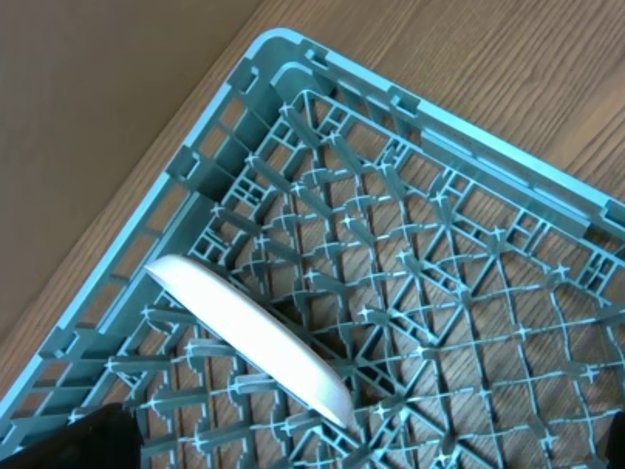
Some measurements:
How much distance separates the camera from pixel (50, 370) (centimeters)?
47.2 cm

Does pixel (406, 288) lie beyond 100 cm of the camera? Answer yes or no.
No

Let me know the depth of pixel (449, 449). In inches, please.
16.0 in

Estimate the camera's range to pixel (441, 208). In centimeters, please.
45.4 cm

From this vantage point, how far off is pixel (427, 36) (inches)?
20.3 in

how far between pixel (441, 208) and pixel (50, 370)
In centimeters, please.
38.0 cm

